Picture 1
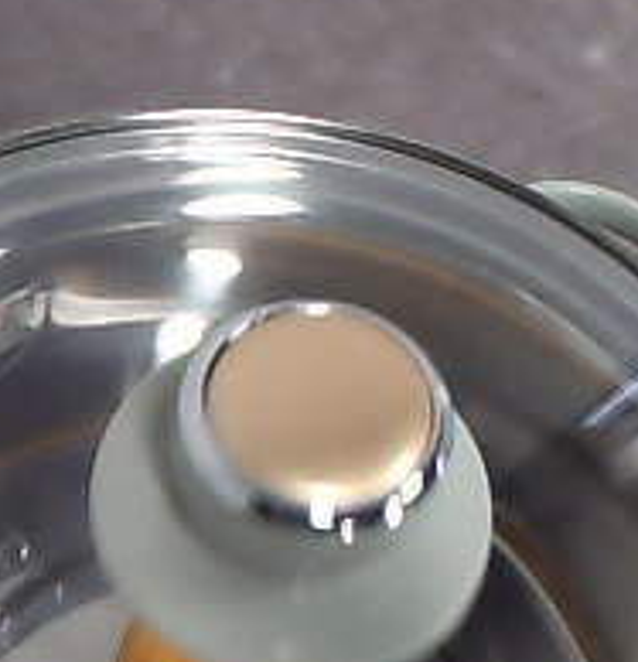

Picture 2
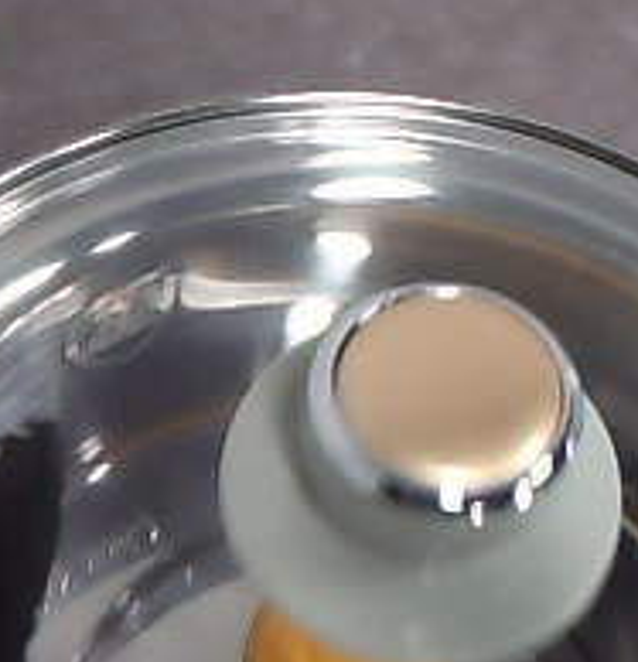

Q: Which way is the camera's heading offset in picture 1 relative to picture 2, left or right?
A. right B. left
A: A.
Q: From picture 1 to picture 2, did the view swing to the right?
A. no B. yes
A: A.
